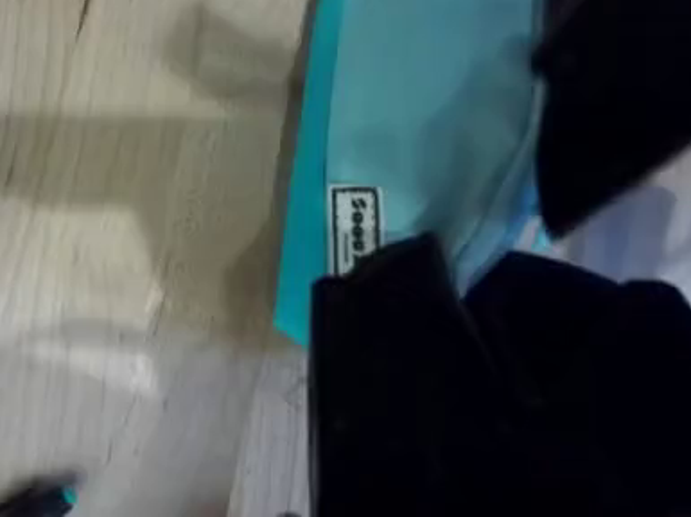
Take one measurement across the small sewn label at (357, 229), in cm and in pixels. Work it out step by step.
Real span ≈ 1.7 cm
Endpoints: (329, 229), (381, 229)
Span in pixels = 381 - 329 = 52 px
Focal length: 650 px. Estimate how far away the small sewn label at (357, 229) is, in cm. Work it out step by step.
Distance from the camera = focal length × real span / span in pixels = 650 × 1.7 / 52 = 21.2 cm
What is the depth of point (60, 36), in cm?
23.9
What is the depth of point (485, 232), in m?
0.184
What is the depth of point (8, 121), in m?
0.234
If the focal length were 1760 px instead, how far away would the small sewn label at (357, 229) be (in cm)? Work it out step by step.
Distance from the camera = focal length × real span / span in pixels = 1760 × 1.7 / 52 = 57.5 cm
